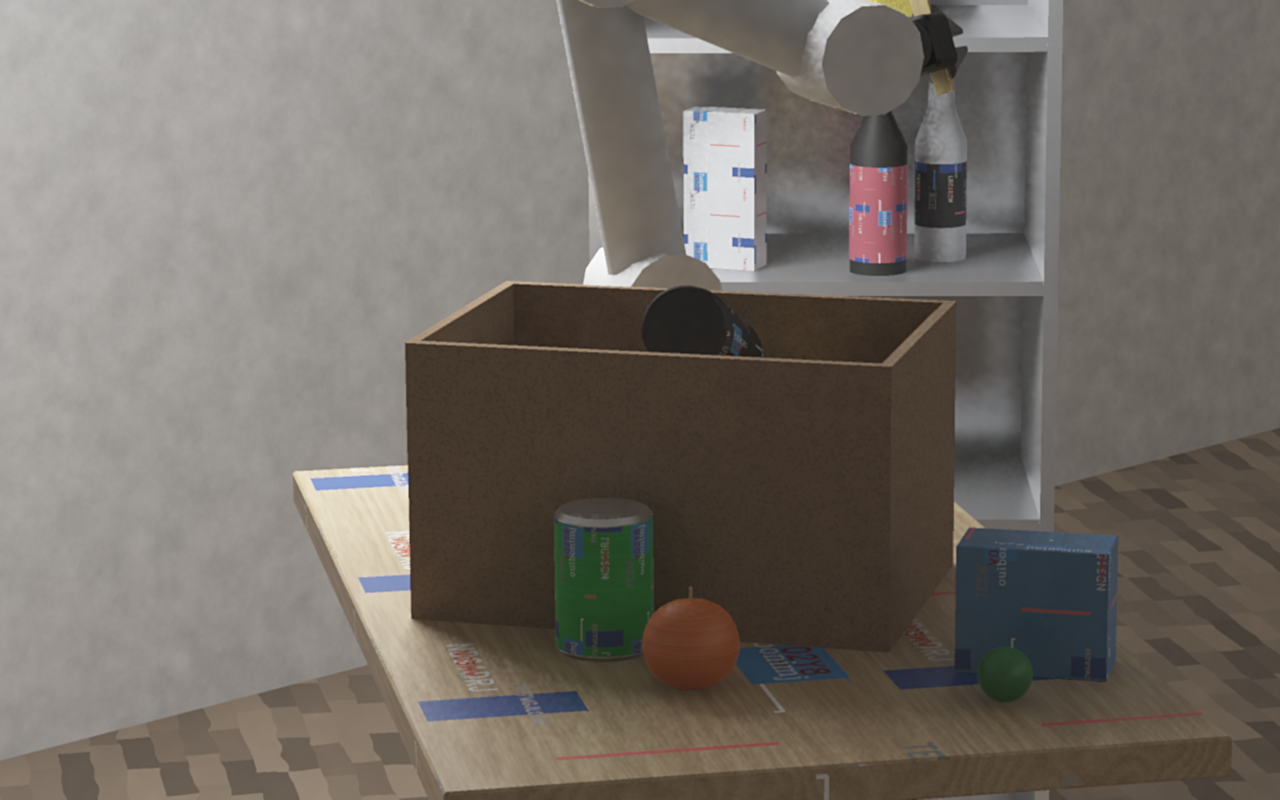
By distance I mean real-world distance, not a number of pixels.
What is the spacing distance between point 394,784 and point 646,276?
201.6 centimetres

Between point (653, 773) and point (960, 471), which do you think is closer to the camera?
point (653, 773)

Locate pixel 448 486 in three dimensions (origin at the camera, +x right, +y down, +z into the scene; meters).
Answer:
(-0.148, 0.067, 2.841)

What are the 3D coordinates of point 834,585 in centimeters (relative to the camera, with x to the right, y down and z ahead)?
(14.6, 14.0, 277.5)

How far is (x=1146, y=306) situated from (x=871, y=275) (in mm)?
2716

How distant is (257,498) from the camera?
5.454m

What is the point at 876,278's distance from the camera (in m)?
4.185

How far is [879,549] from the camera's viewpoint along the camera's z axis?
2759 mm

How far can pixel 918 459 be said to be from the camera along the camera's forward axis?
2.848 metres

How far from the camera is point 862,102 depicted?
311.7cm

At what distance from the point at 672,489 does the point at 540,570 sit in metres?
0.127

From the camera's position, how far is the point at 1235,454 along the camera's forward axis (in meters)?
6.960

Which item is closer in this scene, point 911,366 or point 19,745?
point 911,366

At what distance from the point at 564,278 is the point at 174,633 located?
882 millimetres

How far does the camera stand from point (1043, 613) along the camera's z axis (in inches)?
106.13

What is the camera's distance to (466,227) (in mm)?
5653

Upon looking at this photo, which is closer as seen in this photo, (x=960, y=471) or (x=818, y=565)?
(x=818, y=565)
